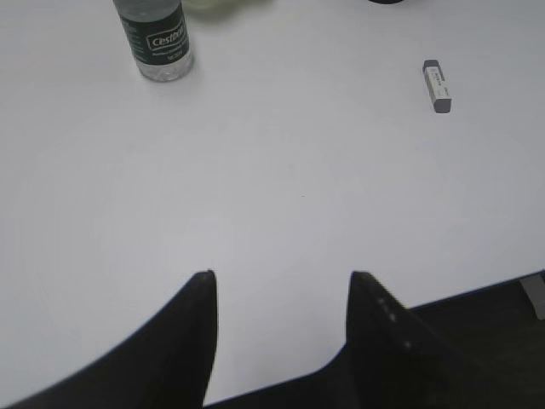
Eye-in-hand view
Is it more than 12 cm from the camera to the spot at <151, 350>? Yes or no?
no

Tell me the distance between the camera and the spot at <71, 57>. [cm] Roughly is fine.
The z-distance from the camera to the spot at <71, 57> is 45 cm.

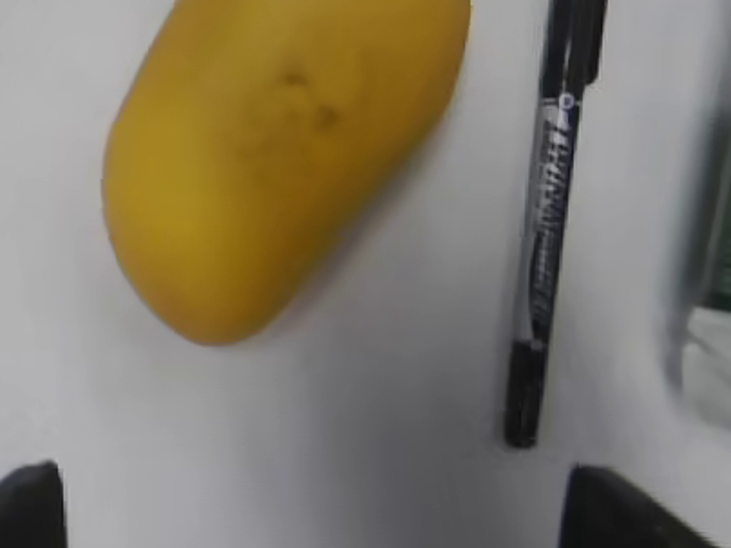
Is it more than 50 cm from the camera to the spot at <417, 456>? Yes or no?
no

Tell me the distance between the camera and the spot at <199, 199>. [cm] Roughly is fine.
The z-distance from the camera to the spot at <199, 199> is 18 cm.

